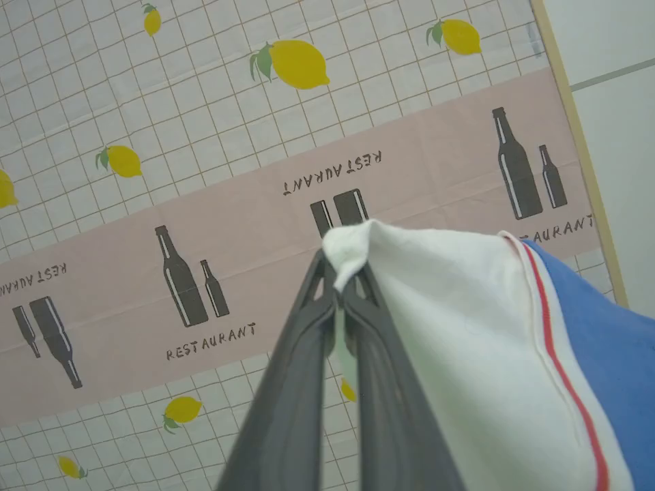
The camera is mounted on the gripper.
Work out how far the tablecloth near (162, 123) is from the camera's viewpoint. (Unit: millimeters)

Its depth is about 552 mm.

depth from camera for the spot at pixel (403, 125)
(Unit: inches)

I'd say 21.2 in.

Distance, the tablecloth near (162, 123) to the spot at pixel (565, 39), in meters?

That's roughly 0.793 m.

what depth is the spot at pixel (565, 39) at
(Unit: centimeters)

Roughly 63.5 cm from the viewpoint.

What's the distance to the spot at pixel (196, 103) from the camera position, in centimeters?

It's 54.7 cm away.

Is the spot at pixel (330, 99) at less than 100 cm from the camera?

yes

